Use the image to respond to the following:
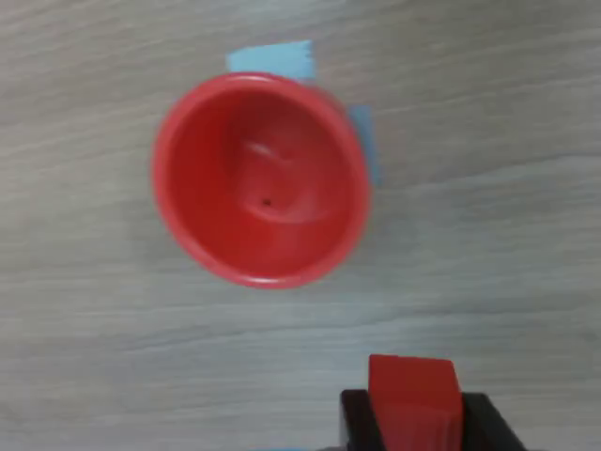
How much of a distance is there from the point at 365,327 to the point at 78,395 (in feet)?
0.681

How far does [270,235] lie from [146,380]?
5.90 inches

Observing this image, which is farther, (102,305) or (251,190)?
(102,305)

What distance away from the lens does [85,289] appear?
0.368 m

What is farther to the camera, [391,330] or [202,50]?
[391,330]

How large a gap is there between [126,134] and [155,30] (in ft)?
0.197

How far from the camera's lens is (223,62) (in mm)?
303

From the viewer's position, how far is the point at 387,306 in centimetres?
33.5

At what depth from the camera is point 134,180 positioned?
13.21 inches

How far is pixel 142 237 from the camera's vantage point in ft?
1.140

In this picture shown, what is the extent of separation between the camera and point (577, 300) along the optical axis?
314 millimetres

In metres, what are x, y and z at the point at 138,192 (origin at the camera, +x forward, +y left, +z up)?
(0.338, 0.094, 0.021)

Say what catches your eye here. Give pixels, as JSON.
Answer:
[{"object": "small red cube", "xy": [413, 395]}]

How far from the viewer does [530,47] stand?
27.5 centimetres

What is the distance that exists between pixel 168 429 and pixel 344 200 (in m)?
0.217

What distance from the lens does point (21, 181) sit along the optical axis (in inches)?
13.73

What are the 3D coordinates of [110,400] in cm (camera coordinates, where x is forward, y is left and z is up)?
(39.6, 12.9, -11.9)

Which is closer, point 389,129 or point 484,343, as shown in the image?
point 389,129
